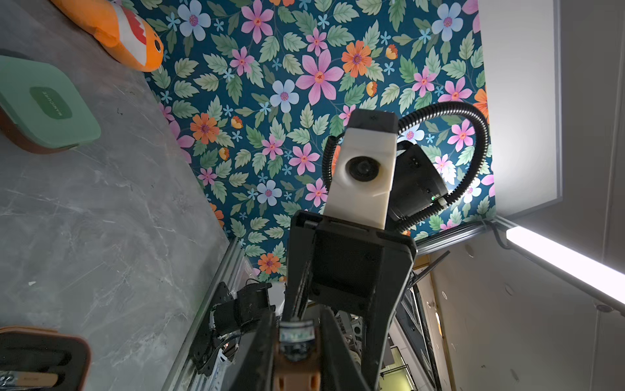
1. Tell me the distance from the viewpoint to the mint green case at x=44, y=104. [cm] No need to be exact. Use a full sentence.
The range from the camera to the mint green case at x=44, y=104 is 29 cm.
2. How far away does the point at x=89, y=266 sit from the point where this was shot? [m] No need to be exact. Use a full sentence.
The distance between the lens and the point at x=89, y=266 is 0.31 m.
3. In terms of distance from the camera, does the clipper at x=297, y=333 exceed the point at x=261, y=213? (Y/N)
N
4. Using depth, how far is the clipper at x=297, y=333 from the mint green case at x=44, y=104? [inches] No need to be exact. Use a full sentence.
The mint green case at x=44, y=104 lies at a distance from the clipper at x=297, y=333 of about 17 in.
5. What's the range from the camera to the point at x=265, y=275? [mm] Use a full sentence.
The camera is separated from the point at x=265, y=275 by 869 mm.
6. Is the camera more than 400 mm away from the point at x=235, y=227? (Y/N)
Y
